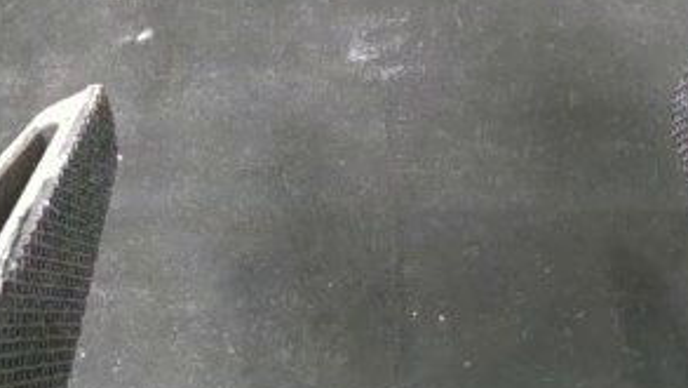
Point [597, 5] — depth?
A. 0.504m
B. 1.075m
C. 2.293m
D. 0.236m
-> D. 0.236m
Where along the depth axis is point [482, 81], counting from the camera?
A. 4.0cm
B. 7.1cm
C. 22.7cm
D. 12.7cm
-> C. 22.7cm
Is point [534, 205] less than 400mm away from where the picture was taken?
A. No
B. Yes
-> B. Yes
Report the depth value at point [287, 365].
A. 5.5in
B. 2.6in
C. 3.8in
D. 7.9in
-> D. 7.9in
